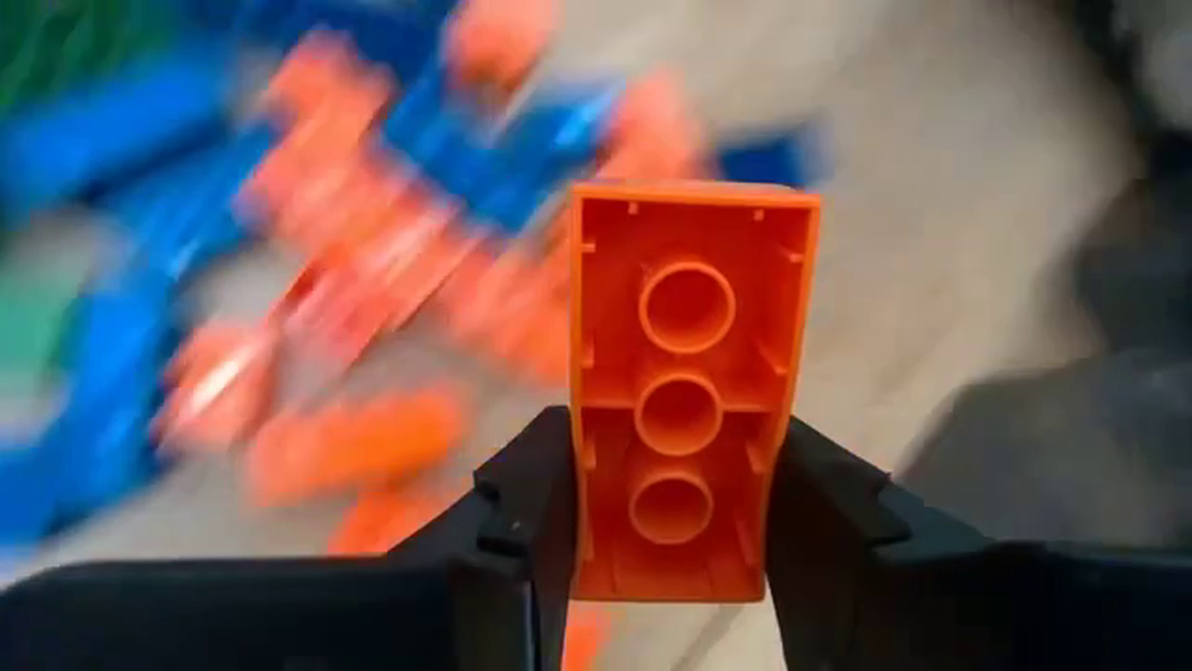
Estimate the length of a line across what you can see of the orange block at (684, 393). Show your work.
True size: about 3.2 cm
Endpoints: (570, 391), (791, 395)
Apparent size = sqrt((791 - 570)^2 + (395 - 391)^2) = 221 px
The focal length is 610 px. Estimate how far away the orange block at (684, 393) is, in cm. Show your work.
Depth = focal length * true size / apparent size = 610 * 3.2 / 221 = 8.8 cm
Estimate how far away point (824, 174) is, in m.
0.336
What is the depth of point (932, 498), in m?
0.337
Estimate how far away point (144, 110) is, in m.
0.186
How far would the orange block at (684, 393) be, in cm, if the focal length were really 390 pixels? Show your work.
Depth = focal length * true size / apparent size = 390 * 3.2 / 221 = 5.6 cm
